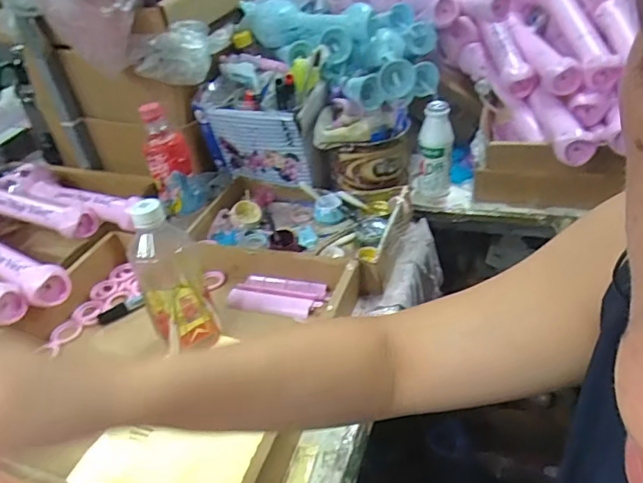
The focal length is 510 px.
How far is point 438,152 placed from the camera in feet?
2.544

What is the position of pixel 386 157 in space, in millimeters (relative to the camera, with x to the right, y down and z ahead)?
(97, -126, 769)

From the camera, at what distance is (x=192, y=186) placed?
0.767m

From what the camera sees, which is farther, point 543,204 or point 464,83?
point 464,83

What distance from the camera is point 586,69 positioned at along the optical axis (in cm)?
70.9

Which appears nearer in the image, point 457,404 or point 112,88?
point 457,404

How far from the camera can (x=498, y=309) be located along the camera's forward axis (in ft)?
1.038

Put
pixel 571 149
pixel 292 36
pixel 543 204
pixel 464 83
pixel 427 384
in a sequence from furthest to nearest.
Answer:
1. pixel 464 83
2. pixel 292 36
3. pixel 543 204
4. pixel 571 149
5. pixel 427 384

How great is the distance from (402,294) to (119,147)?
562mm

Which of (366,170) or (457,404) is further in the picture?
(366,170)

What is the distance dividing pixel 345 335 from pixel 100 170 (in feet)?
2.344

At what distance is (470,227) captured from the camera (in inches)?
31.07

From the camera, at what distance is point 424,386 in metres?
0.350

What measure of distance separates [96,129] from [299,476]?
683mm

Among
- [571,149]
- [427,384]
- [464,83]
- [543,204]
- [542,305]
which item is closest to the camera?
[542,305]

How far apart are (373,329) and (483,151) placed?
0.511 meters

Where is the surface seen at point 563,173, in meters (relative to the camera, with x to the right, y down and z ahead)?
(0.344, -0.096, 0.725)

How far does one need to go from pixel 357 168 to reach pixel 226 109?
21.6 cm

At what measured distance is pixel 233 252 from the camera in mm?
697

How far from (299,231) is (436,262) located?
0.705ft

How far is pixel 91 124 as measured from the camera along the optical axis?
869 millimetres

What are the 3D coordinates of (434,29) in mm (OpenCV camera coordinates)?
(188, -354, 855)

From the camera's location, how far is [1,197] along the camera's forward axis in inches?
30.76
